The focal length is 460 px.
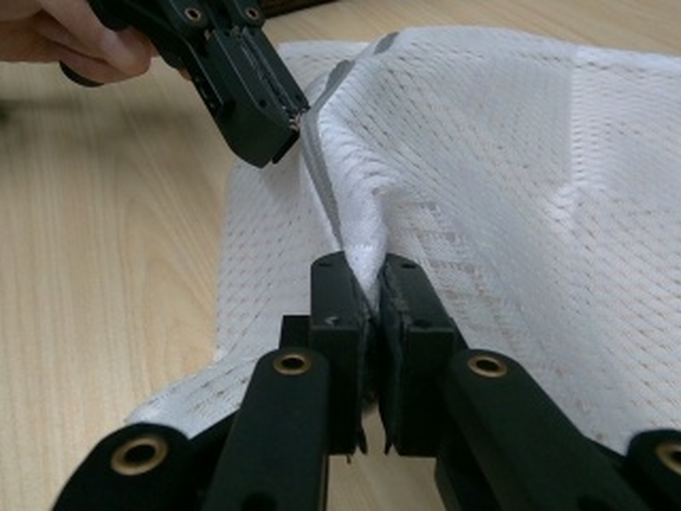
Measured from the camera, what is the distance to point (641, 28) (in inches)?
12.39

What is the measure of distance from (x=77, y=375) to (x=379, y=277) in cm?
13.1

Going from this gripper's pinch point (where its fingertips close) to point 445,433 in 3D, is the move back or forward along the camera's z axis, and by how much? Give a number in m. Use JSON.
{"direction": "back", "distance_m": 0.040}

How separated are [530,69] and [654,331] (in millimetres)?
152

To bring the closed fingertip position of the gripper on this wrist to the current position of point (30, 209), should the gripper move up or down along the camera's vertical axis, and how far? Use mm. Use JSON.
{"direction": "up", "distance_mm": 29}

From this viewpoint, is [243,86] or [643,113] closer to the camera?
[243,86]

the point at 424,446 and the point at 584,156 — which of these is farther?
the point at 584,156

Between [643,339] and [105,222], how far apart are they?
0.748ft

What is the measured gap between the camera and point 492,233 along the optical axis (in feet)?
0.603

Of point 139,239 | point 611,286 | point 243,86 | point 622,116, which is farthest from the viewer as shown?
point 622,116

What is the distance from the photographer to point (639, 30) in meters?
0.312

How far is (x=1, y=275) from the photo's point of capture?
0.638 ft

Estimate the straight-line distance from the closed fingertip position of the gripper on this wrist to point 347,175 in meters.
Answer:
0.029

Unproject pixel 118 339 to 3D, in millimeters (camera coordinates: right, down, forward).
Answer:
(-85, 32, 172)

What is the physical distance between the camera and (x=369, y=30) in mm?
332

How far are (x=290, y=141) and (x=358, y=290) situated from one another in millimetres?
70

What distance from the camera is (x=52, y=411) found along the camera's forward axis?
0.155 m

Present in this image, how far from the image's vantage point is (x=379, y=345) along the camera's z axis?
8.7 cm

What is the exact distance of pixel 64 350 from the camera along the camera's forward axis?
0.170 meters

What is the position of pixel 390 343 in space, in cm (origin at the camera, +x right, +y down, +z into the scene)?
(0.9, 1.5, 8.1)

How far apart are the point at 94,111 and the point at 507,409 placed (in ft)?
0.980

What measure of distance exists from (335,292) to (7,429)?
0.140 metres

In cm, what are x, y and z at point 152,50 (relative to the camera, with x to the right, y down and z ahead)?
(-7.1, -7.7, 17.0)

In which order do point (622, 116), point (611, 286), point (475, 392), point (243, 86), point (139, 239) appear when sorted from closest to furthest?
1. point (475, 392)
2. point (243, 86)
3. point (611, 286)
4. point (139, 239)
5. point (622, 116)

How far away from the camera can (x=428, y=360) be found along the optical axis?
7.4 cm

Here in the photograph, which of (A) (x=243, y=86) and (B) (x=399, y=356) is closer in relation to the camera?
(B) (x=399, y=356)

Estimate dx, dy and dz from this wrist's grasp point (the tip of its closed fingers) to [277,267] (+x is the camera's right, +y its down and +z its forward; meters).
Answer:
(-0.027, -0.002, 0.064)
